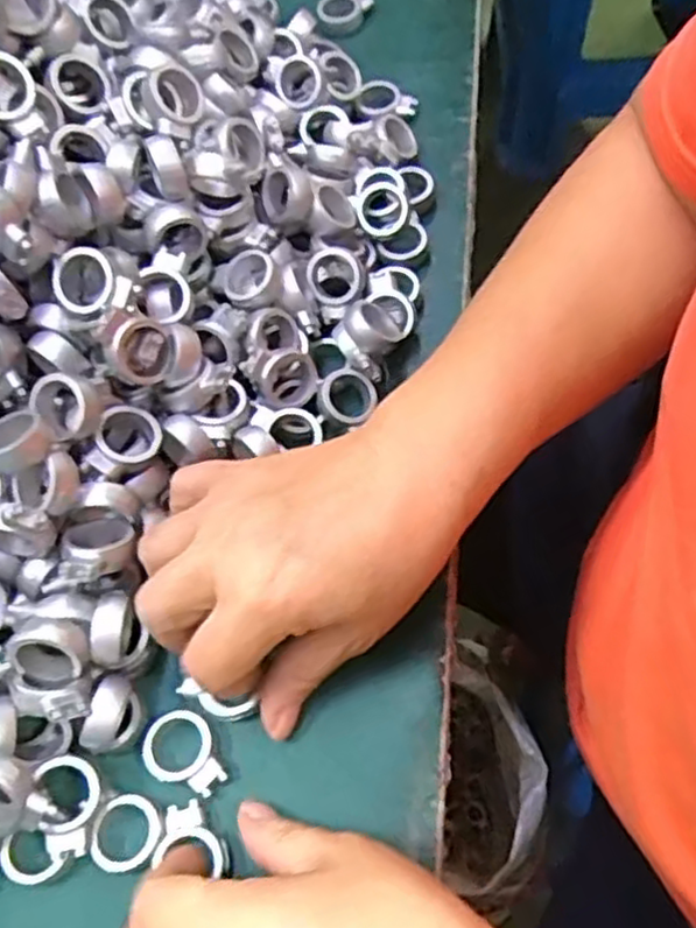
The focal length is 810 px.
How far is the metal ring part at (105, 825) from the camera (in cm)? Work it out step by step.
Edges: (125, 794), (125, 873)
True size: about 2.9 cm
Size in the image = 873 - 794 = 79 px
Distance = focal length * true size / size in the image = 810 * 2.9 / 79 = 29.7 cm
